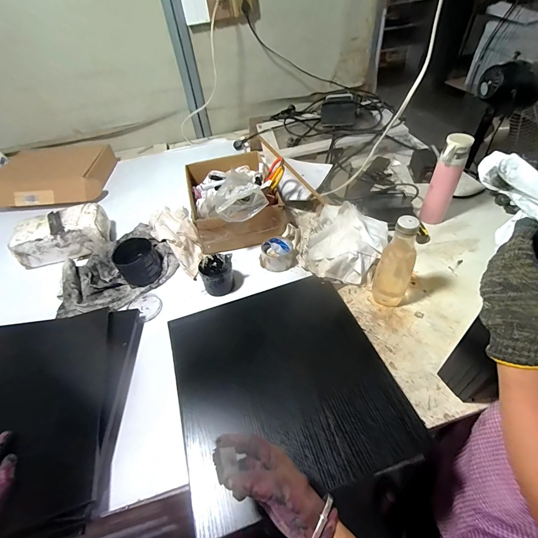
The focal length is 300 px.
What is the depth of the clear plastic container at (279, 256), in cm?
82.0
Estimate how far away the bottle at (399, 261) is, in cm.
63.2
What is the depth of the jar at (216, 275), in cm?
76.0
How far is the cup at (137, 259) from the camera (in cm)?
79.7
